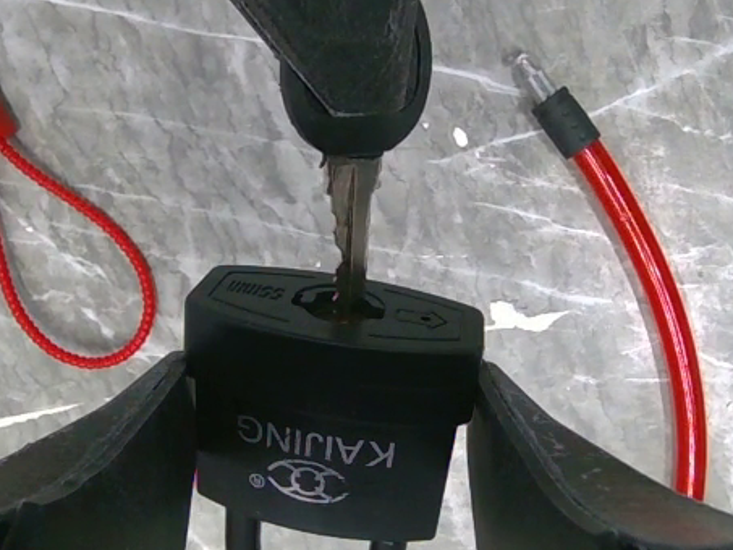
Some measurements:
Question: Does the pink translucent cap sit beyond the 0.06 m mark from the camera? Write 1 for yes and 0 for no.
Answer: I can't tell, because I don't see any pink translucent cap.

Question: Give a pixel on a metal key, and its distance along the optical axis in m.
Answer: 347,232, 0.130 m

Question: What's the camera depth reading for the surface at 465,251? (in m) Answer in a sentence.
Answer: In this image, the depth of the surface at 465,251 is roughly 0.307 m.

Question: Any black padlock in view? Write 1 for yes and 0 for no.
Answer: 1

